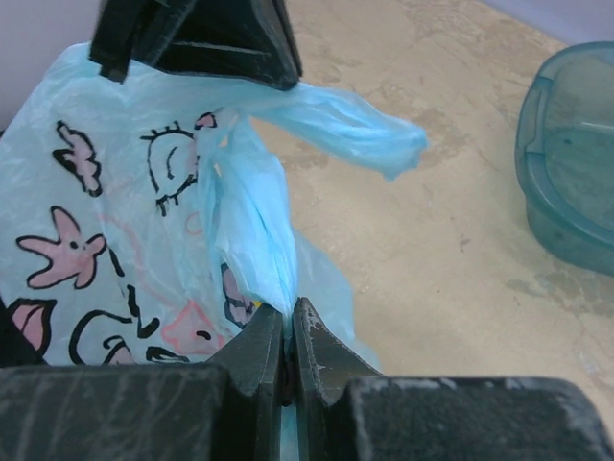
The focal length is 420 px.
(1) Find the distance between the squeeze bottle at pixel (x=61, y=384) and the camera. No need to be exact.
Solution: I can't see the squeeze bottle here.
(2) In this picture, how far from the camera is the printed bag at pixel (x=102, y=230)? No need to be exact.
Solution: Roughly 8 inches from the viewpoint.
